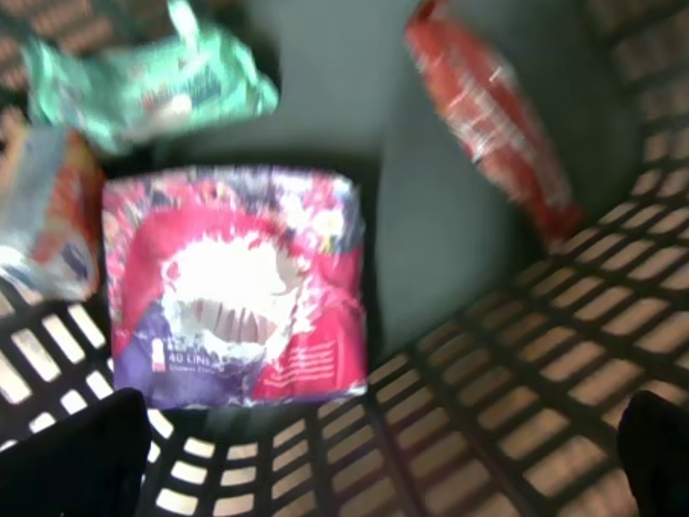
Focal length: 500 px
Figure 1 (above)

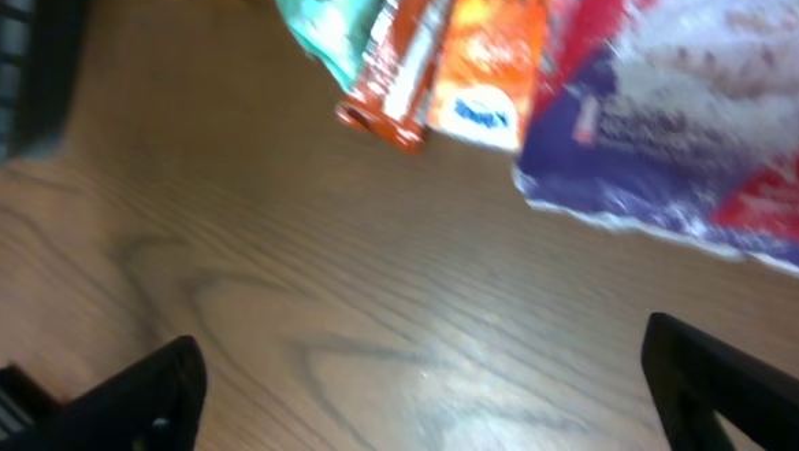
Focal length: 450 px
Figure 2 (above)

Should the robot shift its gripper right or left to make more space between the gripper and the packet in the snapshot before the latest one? Right
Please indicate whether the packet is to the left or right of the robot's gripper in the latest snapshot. Right
